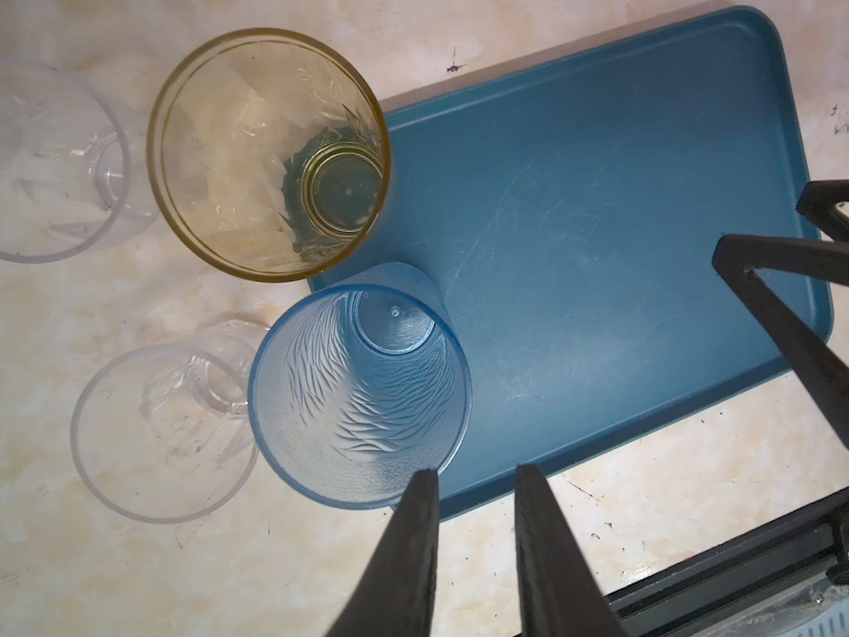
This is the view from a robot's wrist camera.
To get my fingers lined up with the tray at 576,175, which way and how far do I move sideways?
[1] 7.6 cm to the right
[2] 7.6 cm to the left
[1] 7.6 cm to the right
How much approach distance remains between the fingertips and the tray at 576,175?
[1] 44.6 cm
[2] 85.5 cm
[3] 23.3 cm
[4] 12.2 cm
[3] 23.3 cm
